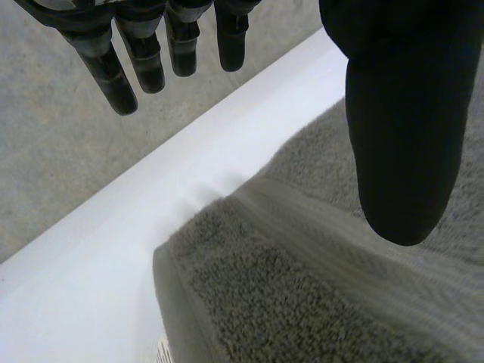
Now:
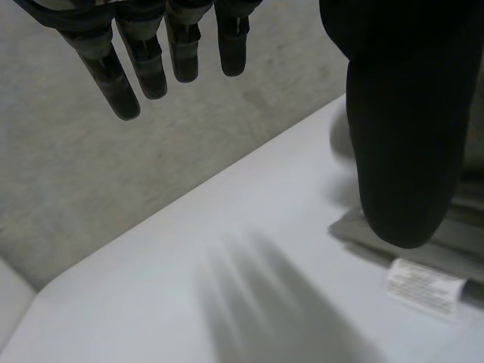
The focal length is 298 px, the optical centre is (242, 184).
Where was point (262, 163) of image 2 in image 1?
[243, 104]
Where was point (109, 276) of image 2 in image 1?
[73, 252]
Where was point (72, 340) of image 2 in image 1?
[34, 336]
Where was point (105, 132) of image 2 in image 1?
[42, 72]
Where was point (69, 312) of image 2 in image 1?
[23, 304]
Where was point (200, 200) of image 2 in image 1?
[176, 151]
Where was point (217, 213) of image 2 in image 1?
[202, 160]
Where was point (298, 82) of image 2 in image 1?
[272, 12]
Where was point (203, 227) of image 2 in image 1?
[187, 177]
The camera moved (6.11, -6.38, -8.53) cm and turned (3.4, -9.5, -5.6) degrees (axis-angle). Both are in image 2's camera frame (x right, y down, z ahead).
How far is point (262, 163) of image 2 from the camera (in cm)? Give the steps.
In image 1: (243, 104)
Lens distortion: small
Without the rotation = (243, 104) rotated by (-3.4, 9.5, 5.6) degrees = (299, 124)
Disparity in y = 124 - 163 = -39 px
Pixels from centre = 124 - 184 = -60 px
Depth = (focal length * move down - pixels from centre * move ahead) / disparity = (298 * (-6.38) - (-60) * (-8.53)) / (-39) = (-1901.24 - 511.8) / (-39) = -2413.04 / (-39) = 61.9 cm
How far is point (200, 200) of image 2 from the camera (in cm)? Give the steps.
In image 1: (176, 151)
Lens distortion: small
Without the rotation = (176, 151) rotated by (-3.4, 9.5, 5.6) degrees = (229, 166)
Disparity in y = 166 - 200 = -34 px
Pixels from centre = 166 - 184 = -18 px
Depth = (focal length * move down - pixels from centre * move ahead) / disparity = (298 * (-6.38) - (-18) * (-8.53)) / (-34) = (-1901.24 - 153.54) / (-34) = -2054.78 / (-34) = 60.4 cm
